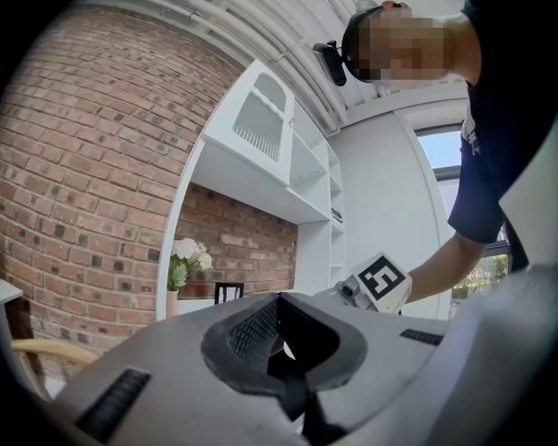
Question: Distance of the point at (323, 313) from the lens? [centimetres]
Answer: 6.8 centimeters.

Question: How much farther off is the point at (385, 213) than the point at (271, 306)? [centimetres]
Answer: 93.8 centimeters.

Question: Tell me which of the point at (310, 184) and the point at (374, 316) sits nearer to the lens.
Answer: The point at (374, 316).

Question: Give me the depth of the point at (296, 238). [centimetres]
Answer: 102.4 centimeters.

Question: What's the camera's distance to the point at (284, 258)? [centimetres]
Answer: 90.1 centimeters.

